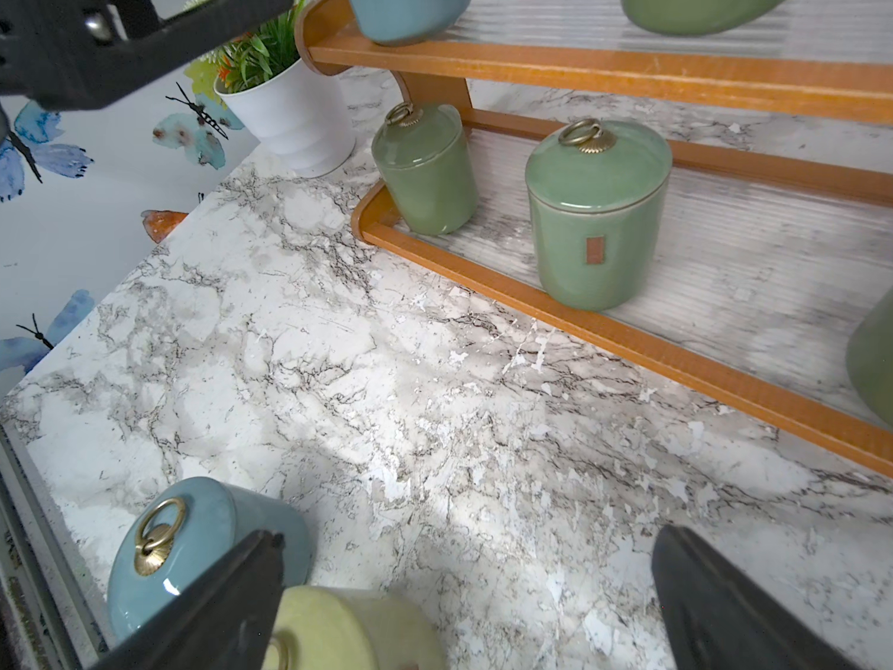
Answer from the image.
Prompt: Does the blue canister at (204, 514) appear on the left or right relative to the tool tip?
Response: left

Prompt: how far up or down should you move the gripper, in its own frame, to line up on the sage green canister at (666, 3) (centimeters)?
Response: 12.7 cm up

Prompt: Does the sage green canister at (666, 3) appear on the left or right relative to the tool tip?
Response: right

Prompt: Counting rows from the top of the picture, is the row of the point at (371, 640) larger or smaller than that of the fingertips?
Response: larger

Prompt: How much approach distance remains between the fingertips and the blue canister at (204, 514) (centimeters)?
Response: 8.1 cm

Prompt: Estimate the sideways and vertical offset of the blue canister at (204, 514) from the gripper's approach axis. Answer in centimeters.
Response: 13.3 cm left; 8.5 cm down

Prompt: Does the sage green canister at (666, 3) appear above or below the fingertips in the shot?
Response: above

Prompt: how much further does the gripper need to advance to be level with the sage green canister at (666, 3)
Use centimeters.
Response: 14.1 cm

